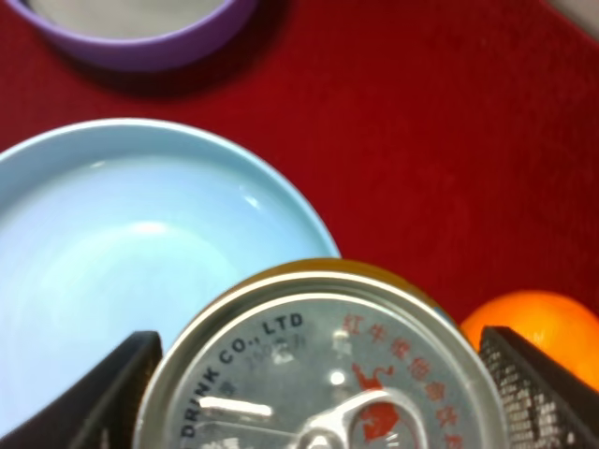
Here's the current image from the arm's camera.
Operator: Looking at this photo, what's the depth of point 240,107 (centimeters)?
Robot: 30.4 cm.
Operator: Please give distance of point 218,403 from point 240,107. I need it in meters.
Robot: 0.226 m.
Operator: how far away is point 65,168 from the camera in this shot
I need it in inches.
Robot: 11.0 in.
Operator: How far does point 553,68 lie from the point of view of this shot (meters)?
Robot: 0.316 m.
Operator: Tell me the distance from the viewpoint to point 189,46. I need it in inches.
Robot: 11.2 in.
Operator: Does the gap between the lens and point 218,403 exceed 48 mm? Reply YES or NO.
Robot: YES.
